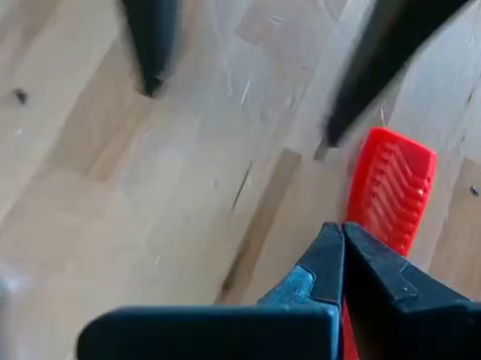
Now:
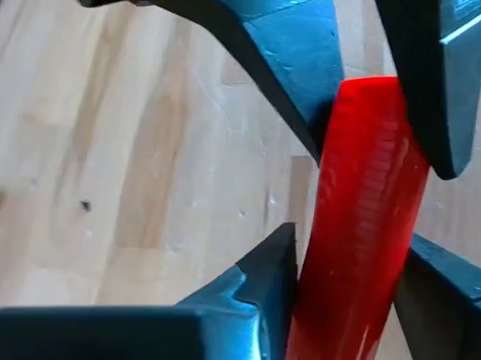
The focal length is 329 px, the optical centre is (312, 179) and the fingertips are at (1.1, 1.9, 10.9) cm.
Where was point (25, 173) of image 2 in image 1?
out of view
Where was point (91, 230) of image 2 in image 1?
[23, 128]
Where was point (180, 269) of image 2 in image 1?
[125, 214]
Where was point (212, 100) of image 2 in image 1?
[220, 46]
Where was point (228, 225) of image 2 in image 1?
[196, 189]
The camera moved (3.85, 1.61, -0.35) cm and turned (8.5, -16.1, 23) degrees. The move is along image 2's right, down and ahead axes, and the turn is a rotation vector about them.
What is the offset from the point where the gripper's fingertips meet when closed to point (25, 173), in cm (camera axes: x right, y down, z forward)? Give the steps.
Same point in image 1: out of view, so can't triangulate
Depth by eye ≈ 18.7 cm
Right of the camera ≈ -16.5 cm
Down from the camera ≈ -0.4 cm
Offset = (right, down, depth) − fingertips = (-16.5, -0.4, 18.7) − (1.1, 1.9, 10.9) = (-17.6, -2.3, 7.8) cm
Between the fingers? no
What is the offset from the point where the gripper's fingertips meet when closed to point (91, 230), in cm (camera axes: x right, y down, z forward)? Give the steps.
Same point in image 1: (23, 128)
Lens distortion: small
Corrected for the turn = (23, 128) rotated by (-8.5, 16.1, -23) degrees = (165, 262)
Parallax in x = 165 − 91 = 74 px
Pixels from centre = 165 − 312 = -147 px
Depth = (focal length × move right − pixels from centre × move ahead) / parallax = (329 × 3.85 − (-147) × (-0.35)) / 74 = (1266.65 − 51.45) / 74 = 1215.2 / 74 = 16.4 cm
Right of the camera = (x − centre x) × depth / focal length = (91 − 312) × 16.4 / 329 = -11.0 cm
Down from the camera = (y − centre y) × depth / focal length = (230 − 179) × 16.4 / 329 = 2.5 cm
Offset = (right, down, depth) − fingertips = (-11.0, 2.5, 16.4) − (1.1, 1.9, 10.9) = (-12.1, 0.6, 5.5) cm
Between the fingers? no
